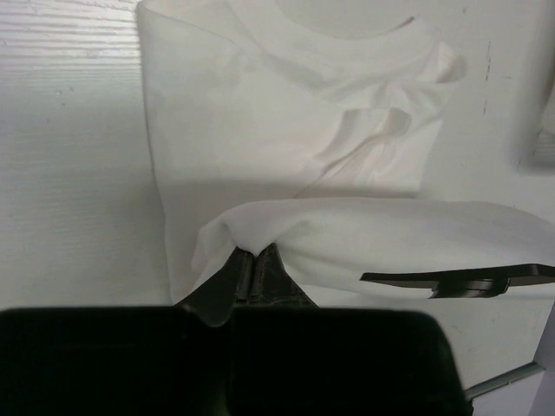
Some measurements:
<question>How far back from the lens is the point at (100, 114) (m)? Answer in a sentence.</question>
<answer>Measured from the camera, the point at (100, 114) is 0.226 meters away.</answer>
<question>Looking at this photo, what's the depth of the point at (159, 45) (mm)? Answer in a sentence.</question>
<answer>The distance between the lens and the point at (159, 45) is 225 millimeters.</answer>
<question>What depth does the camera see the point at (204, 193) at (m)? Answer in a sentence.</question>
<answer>The camera is separated from the point at (204, 193) by 0.271 meters.</answer>
